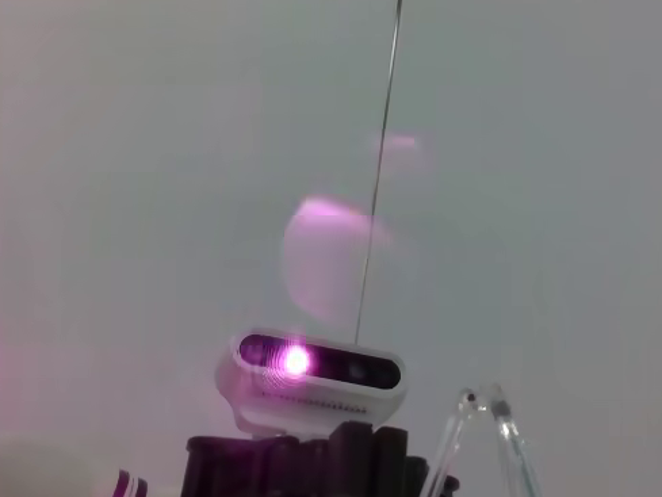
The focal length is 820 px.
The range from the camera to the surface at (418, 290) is 31 inches.
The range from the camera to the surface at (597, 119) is 33 inches.
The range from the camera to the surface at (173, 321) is 30 inches.
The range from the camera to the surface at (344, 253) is 31 inches.
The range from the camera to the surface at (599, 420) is 31 inches.
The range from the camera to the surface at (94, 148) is 31 inches.
